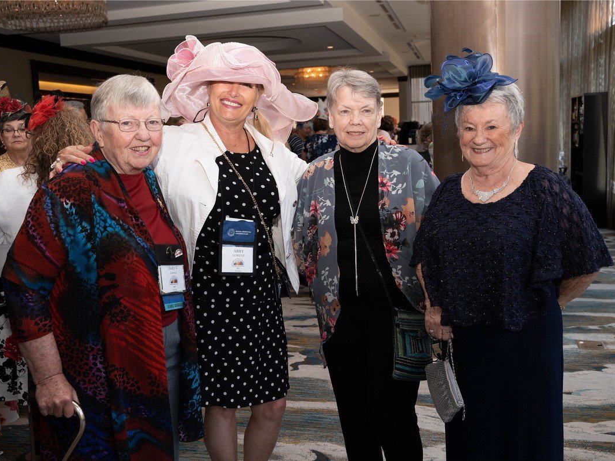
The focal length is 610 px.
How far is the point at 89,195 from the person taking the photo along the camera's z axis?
163cm

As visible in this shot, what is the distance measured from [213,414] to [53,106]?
52.7 inches

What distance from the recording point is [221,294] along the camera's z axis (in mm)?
2137

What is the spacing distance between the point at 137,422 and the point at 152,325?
0.27m

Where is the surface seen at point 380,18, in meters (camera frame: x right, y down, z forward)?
(1.51, -4.37, 12.51)

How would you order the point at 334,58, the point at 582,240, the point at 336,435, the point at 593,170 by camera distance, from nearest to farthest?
the point at 582,240 < the point at 336,435 < the point at 593,170 < the point at 334,58

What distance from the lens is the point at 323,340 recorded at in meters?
2.25

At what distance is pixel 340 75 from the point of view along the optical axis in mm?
2180

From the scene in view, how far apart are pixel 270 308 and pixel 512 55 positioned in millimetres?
2321

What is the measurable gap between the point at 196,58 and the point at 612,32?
361 inches

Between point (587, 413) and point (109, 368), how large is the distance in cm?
268

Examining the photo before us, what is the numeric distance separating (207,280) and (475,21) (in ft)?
7.82

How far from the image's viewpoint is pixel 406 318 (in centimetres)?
211

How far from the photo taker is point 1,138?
11.7 ft

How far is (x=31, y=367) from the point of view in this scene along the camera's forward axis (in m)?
1.60

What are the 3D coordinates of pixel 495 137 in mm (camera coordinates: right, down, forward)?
(569, -283, 1840)

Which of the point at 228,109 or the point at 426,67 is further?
the point at 426,67

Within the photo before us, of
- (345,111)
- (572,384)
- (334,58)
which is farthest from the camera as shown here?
(334,58)

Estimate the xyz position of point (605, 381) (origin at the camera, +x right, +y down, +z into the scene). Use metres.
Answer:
(1.82, 0.92, 3.71)

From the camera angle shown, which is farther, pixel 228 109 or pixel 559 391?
pixel 228 109

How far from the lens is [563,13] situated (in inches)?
534

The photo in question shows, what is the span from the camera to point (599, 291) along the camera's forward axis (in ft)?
20.1

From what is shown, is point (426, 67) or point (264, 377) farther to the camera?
point (426, 67)
